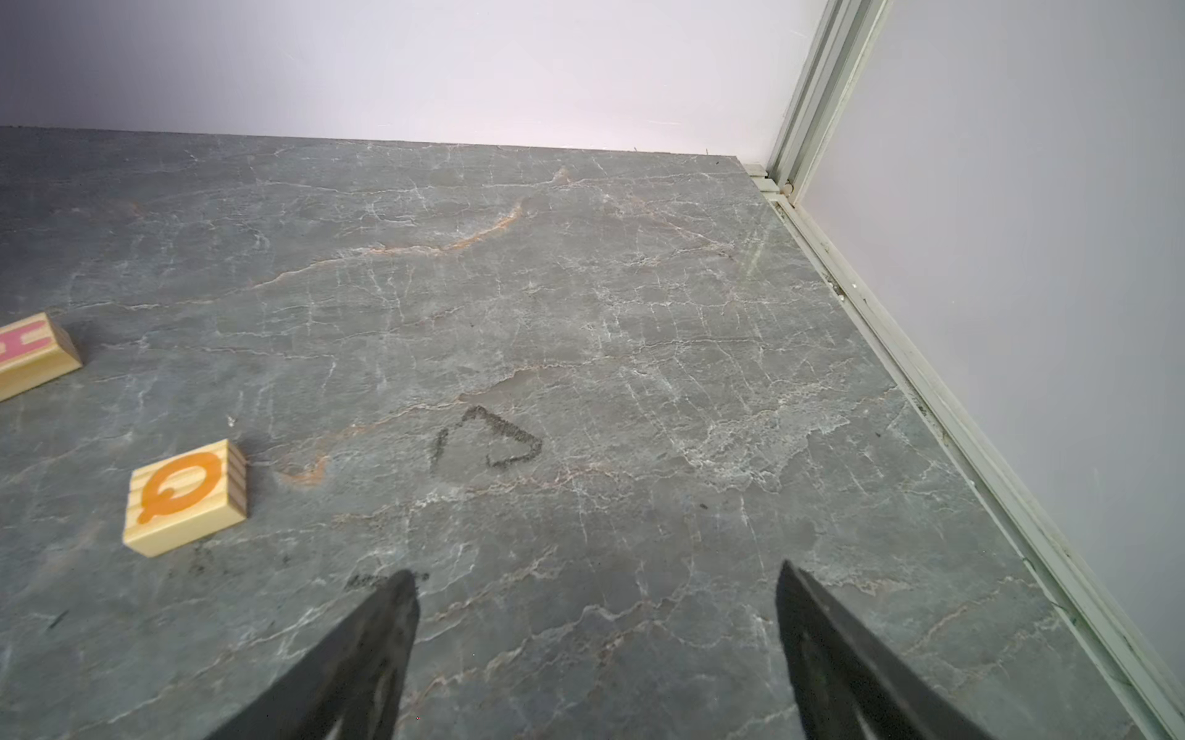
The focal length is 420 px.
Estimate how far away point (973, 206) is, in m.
0.282
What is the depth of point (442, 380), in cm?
21.5
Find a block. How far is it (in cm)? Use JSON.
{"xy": [187, 499], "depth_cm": 15.3}
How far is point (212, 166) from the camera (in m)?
0.323
